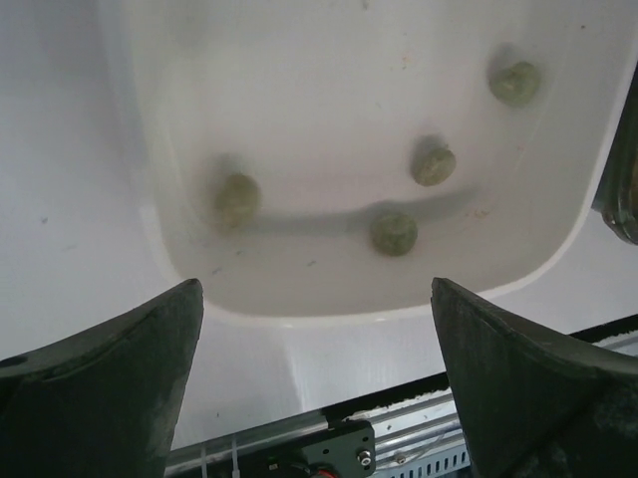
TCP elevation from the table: 137 mm
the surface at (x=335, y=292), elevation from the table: 55 mm
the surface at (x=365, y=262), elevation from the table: 24 mm
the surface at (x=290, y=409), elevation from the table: 0 mm
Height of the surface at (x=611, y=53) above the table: 69 mm
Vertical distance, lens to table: 265 mm
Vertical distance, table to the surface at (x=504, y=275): 70 mm
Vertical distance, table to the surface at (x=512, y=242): 49 mm
